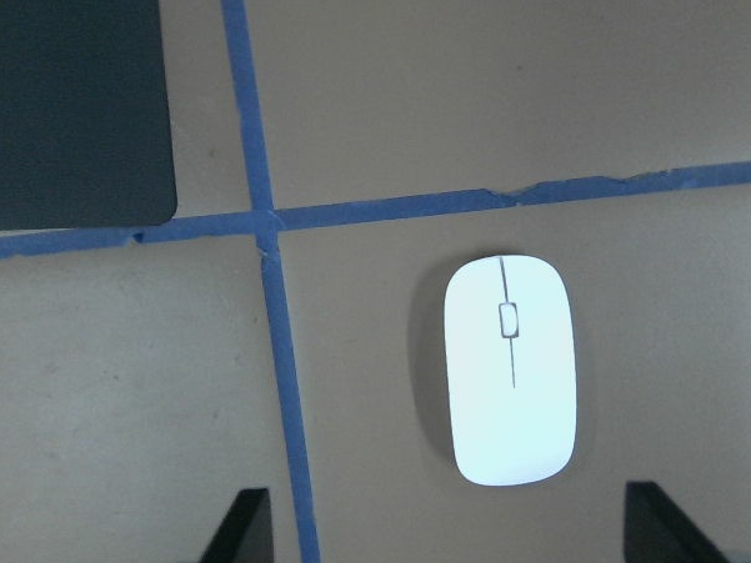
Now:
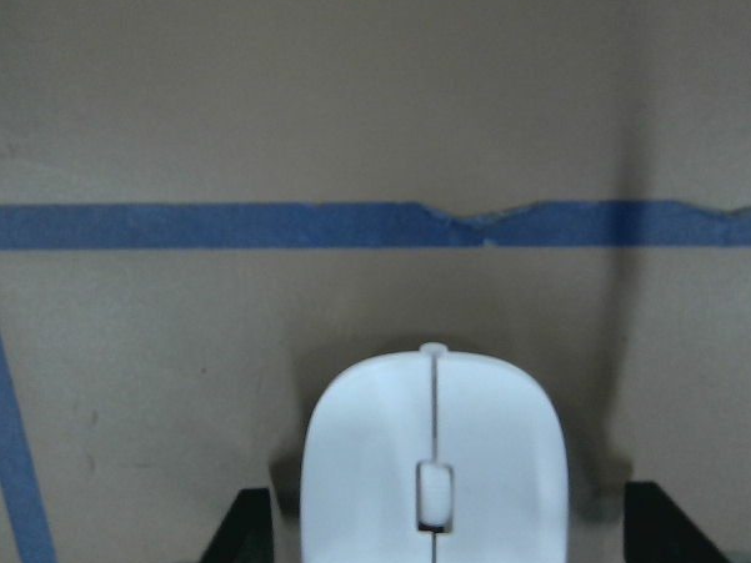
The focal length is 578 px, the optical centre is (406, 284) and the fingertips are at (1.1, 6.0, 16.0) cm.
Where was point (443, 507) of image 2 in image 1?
[513, 325]
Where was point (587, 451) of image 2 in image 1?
[575, 303]
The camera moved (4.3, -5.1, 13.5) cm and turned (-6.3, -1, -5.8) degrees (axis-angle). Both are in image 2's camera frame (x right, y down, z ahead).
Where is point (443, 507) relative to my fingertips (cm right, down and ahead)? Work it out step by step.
In image 1: (513, 325)
Lens distortion: small
With the camera's turn undone = (513, 325) rotated by (6.3, 1, 5.8) degrees = (522, 273)
Parallax in y = 273 - 507 = -234 px
Pixels from centre = 273 - 284 = -11 px
Depth = (focal length · move down - pixels from centre · move ahead) / parallax = (578 · (-5.1) - (-11) · 13.5) / (-234) = (-2947.8 - (-148.5)) / (-234) = -2799.3 / (-234) = 12.0 cm
Right of the camera = (x - centre x) · depth / focal length = (443 - 406) · 12.0 / 578 = 0.8 cm
Down from the camera = (y - centre y) · depth / focal length = (507 - 284) · 12.0 / 578 = 4.6 cm
From the fingertips = (right, down, depth) - fingertips = (0.8, 4.6, 12.0) - (1.1, 6.0, 16.0) = (-0.3, -1.4, -4.0) cm
Between the fingers? maybe
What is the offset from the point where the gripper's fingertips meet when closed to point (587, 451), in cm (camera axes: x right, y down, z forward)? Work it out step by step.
In image 1: (575, 303)
Lens distortion: small
With the camera's turn undone = (575, 303) rotated by (6.3, 1, 5.8) degrees = (587, 257)
Parallax in y = 257 - 451 = -194 px
Pixels from centre = 257 - 284 = -27 px
Depth = (focal length · move down - pixels from centre · move ahead) / parallax = (578 · (-5.1) - (-27) · 13.5) / (-194) = (-2947.8 - (-364.5)) / (-194) = -2583.3 / (-194) = 13.3 cm
Right of the camera = (x - centre x) · depth / focal length = (587 - 406) · 13.3 / 578 = 4.2 cm
Down from the camera = (y - centre y) · depth / focal length = (451 - 284) · 13.3 / 578 = 3.8 cm
From the fingertips = (right, down, depth) - fingertips = (4.2, 3.8, 13.3) - (1.1, 6.0, 16.0) = (3.1, -2.2, -2.7) cm
Between the fingers? no
